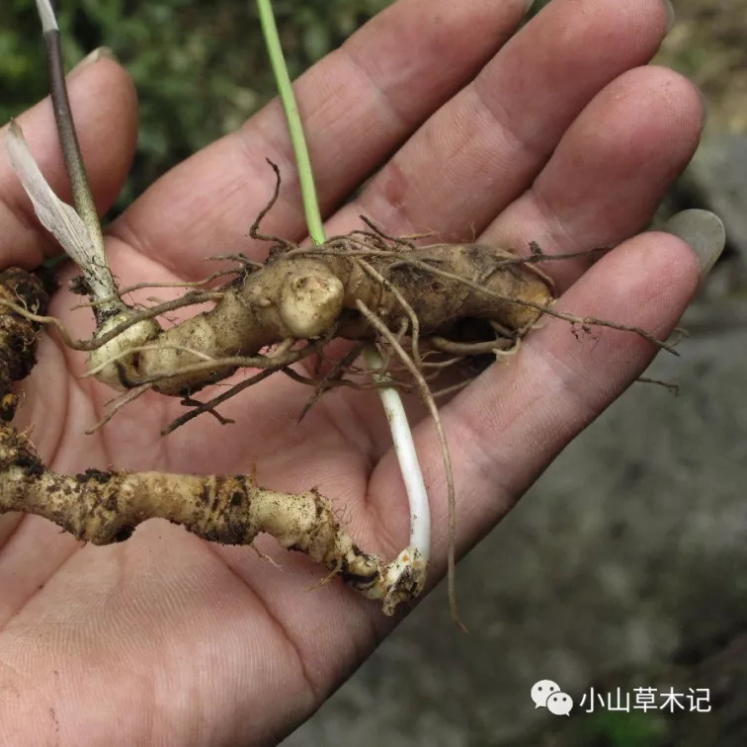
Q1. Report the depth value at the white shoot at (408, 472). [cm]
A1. 19.0

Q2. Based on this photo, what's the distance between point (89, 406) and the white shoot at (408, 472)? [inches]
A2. 2.2

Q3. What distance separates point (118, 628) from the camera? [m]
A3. 0.180

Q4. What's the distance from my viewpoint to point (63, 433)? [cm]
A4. 20.6

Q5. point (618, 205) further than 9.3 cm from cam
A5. Yes.

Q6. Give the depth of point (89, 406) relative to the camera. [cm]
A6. 21.0

